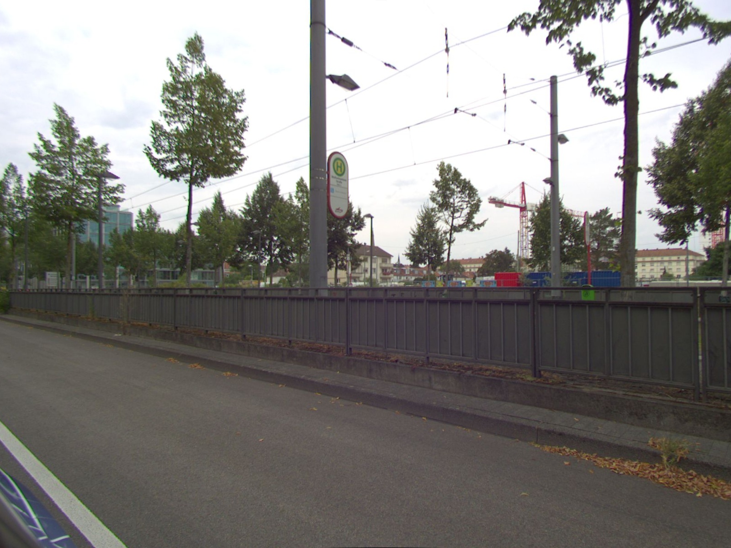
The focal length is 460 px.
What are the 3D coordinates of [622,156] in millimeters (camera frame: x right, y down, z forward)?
(2696, -1199, 4673)

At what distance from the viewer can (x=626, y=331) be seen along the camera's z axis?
4164 mm

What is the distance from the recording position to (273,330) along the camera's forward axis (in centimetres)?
797

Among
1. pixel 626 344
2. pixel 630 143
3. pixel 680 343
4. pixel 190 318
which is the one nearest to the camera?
pixel 680 343

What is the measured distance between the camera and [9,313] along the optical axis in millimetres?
22299

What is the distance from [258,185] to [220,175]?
39.5 metres

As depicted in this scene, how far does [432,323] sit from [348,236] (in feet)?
115

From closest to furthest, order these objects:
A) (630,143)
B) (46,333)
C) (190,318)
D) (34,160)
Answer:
1. (630,143)
2. (190,318)
3. (46,333)
4. (34,160)

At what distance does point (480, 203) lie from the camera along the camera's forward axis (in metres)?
19.3

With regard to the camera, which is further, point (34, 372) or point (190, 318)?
point (190, 318)

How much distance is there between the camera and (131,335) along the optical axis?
12.0m

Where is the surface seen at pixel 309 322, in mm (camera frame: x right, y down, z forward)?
(-876, 754, 7273)

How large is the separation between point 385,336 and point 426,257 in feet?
94.6

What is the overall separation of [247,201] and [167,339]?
3825cm

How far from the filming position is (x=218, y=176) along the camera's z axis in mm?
10852

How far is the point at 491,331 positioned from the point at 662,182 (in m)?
23.9

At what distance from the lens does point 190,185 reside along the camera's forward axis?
11.4 meters

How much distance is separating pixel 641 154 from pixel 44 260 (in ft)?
258

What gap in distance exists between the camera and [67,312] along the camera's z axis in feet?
54.0

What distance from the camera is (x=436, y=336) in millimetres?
5549

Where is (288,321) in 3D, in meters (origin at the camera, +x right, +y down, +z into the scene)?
(-1.26, 0.77, 7.64)

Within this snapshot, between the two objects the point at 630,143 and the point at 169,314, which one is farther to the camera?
the point at 169,314
